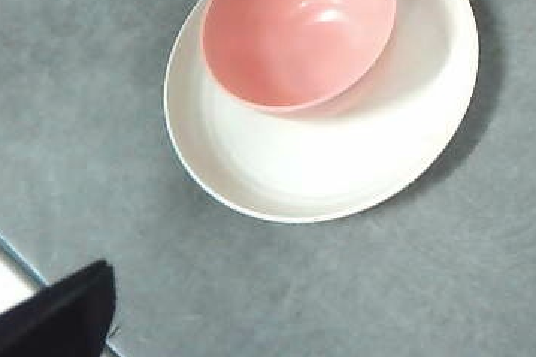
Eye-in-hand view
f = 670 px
Q: What is the distance that the fingertips are from the bowl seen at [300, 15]?
A: It's 33.4 centimeters.
Q: Determine how far the end effector tips are from the white plate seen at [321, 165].
A: My estimate: 28.2 centimeters.
